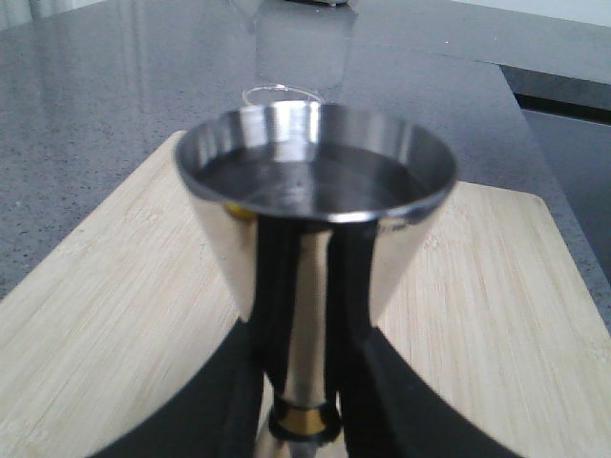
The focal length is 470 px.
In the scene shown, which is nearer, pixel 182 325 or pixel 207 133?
pixel 207 133

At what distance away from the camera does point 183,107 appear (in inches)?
17.70

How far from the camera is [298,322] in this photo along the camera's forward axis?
0.077 meters

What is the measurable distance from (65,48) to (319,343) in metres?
0.583

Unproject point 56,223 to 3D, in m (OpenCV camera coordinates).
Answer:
(-0.149, 0.008, 0.284)

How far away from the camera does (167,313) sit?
8.37 inches

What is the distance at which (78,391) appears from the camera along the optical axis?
0.176m

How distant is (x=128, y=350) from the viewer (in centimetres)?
19.4

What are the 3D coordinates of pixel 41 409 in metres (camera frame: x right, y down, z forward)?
(-0.094, 0.071, 0.168)

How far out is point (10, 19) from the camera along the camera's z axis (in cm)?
59.2

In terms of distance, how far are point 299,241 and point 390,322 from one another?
0.172 metres

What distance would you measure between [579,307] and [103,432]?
0.230 m

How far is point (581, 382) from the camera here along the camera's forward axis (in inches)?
8.13

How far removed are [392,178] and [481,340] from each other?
157 mm

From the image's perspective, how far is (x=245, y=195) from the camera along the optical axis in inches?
3.78

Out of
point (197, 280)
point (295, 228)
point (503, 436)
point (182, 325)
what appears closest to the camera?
point (295, 228)

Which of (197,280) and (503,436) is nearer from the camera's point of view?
(503,436)
